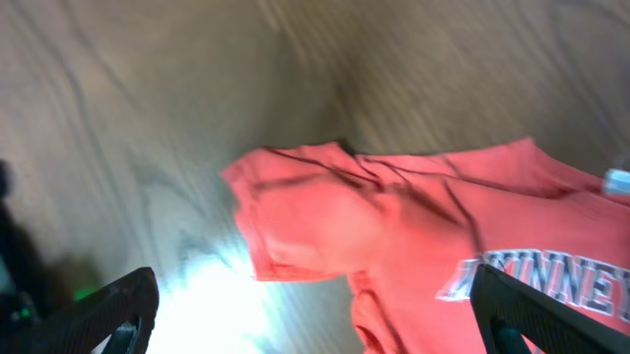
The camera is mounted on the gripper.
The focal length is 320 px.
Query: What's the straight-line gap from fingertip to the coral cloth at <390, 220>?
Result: It's 21.8 cm.
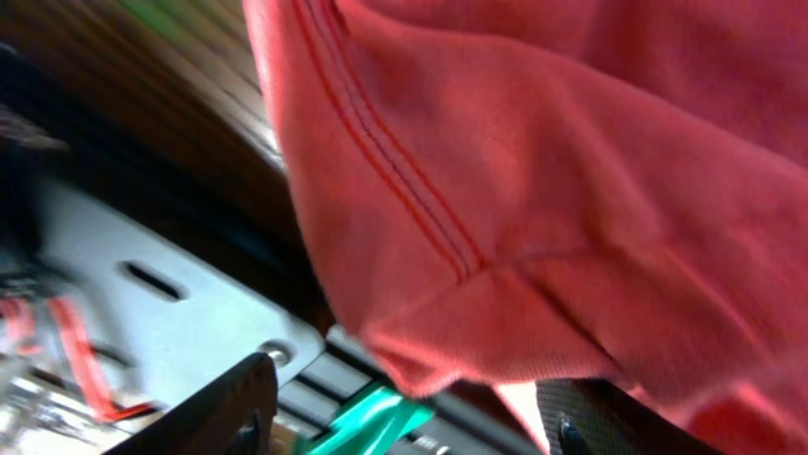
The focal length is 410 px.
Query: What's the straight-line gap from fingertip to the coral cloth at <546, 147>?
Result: It's 6.0 cm.
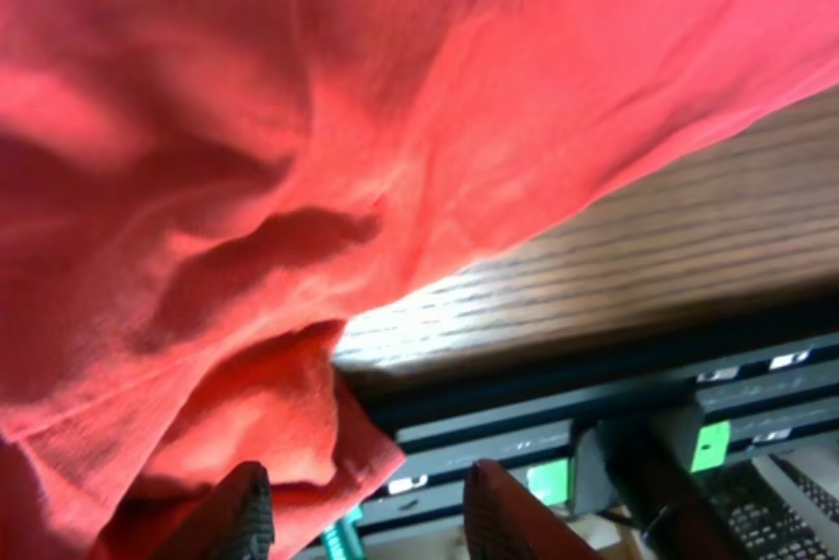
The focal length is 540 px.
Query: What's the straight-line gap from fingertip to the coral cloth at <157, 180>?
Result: It's 9.3 cm.
